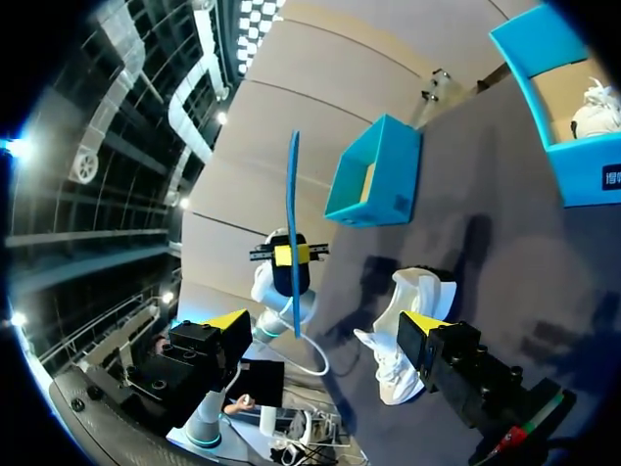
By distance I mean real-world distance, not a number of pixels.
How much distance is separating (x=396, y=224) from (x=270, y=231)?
1.353m

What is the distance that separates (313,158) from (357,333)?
1849 millimetres

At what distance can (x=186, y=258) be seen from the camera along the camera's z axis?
176.5 centimetres

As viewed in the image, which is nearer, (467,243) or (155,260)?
(467,243)

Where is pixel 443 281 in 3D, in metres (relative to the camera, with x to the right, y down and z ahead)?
(0.263, 0.096, 0.342)

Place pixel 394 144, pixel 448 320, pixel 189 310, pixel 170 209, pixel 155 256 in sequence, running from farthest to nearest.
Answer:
pixel 170 209 → pixel 155 256 → pixel 189 310 → pixel 394 144 → pixel 448 320

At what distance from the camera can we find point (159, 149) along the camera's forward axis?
3.907m

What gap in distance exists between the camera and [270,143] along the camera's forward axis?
1.836 m

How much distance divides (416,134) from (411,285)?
48.4 centimetres

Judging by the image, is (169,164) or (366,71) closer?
(366,71)

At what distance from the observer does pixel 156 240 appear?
4.924 metres

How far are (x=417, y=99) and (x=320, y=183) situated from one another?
59.29 inches

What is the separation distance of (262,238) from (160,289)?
585.2 centimetres

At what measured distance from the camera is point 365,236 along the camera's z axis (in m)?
0.735

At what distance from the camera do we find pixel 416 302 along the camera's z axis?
30.1cm

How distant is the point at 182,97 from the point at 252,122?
3822mm

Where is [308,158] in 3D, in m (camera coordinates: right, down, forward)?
(-0.031, -0.729, 1.920)

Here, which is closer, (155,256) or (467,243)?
(467,243)

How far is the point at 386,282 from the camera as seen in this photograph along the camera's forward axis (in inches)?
20.92

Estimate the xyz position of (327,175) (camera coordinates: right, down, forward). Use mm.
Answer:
(165, -570, 1993)

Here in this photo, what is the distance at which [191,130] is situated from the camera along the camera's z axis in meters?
4.339

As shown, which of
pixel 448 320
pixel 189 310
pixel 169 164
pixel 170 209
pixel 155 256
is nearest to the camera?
pixel 448 320

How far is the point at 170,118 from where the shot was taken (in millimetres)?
3460
